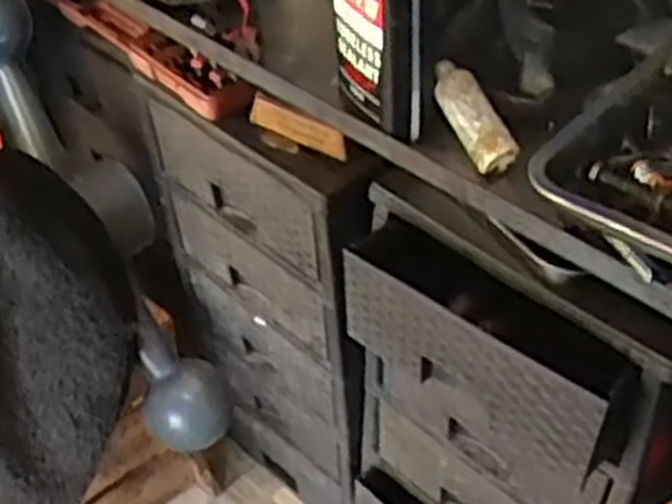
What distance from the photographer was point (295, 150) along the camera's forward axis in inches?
41.88

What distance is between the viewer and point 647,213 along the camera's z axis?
2.366ft

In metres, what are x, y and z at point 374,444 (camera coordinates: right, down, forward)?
(0.051, 0.252, 1.254)

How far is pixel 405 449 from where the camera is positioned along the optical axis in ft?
3.972

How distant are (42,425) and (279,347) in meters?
1.113

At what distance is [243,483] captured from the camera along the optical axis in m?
1.631

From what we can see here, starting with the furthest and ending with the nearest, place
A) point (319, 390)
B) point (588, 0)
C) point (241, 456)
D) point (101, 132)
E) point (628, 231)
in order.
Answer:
1. point (241, 456)
2. point (101, 132)
3. point (319, 390)
4. point (588, 0)
5. point (628, 231)

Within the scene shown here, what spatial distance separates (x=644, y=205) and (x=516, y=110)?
0.183 metres

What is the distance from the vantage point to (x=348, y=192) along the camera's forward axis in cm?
100.3

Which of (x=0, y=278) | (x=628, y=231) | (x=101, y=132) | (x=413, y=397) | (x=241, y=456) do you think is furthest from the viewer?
(x=241, y=456)

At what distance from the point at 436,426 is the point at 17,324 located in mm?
980

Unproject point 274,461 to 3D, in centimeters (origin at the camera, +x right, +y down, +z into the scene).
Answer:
(-10.2, 35.0, 159.4)

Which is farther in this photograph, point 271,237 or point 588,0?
point 271,237

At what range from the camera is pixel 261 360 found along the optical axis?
4.559 feet

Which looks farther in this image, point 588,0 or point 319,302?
point 319,302

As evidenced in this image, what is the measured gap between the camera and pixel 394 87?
2.783 feet

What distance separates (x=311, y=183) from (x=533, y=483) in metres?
0.410

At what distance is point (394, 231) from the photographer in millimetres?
1003

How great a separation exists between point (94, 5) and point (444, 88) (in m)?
0.570

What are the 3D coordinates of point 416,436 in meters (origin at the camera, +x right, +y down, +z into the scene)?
(0.100, 0.227, 1.175)

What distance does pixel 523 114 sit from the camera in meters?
0.867

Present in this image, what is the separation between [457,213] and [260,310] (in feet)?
1.439

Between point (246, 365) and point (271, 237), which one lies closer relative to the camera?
point (271, 237)
